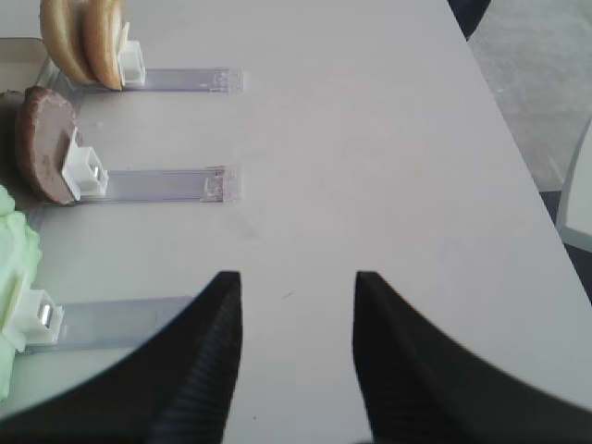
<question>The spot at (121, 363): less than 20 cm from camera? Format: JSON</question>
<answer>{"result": true}</answer>
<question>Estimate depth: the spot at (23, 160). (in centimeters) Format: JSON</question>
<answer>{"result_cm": 31.3}</answer>
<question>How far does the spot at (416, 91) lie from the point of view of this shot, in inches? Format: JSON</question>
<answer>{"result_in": 19.6}</answer>
